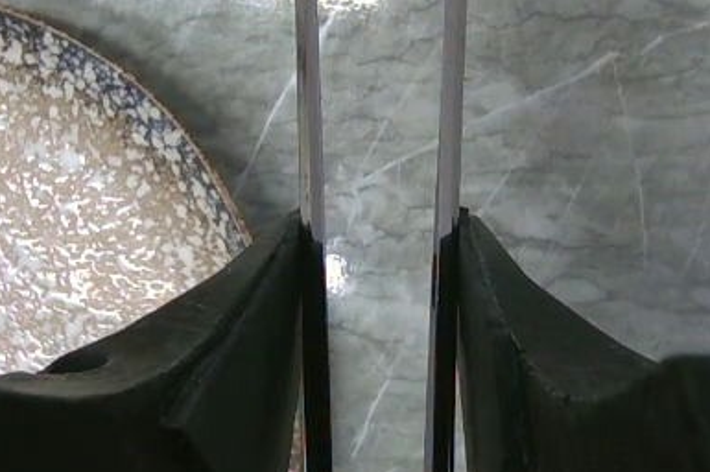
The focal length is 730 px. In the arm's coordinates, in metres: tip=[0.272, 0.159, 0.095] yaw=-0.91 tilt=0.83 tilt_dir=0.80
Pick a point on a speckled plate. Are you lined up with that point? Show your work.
Speckled plate: pixel (10, 203)
Where the gripper would land if lowered vertically: (433, 182)
Gap right in the image ≈ -0.143 m
Gap up in the image ≈ -0.008 m
Image right, in the arm's axes = (cos(yaw), sin(yaw)) = (cos(-0.91), sin(-0.91)) = (0.614, -0.790)
Image up, in the arm's axes = (-sin(yaw), cos(yaw)) = (0.790, 0.614)
Move = gap right * image right + gap up * image up = -0.143 * (0.614, -0.790) + (-0.008) * (0.790, 0.614) = (-0.094, 0.108) m
Goal = tip + move = (0.272, 0.159) + (-0.094, 0.108) = (0.178, 0.267) m
Distance to move = sqrt((-0.094)^2 + 0.108^2) = 0.143 m
Lined up (within 0.02 m)? 0.143 >= 0.02, so no
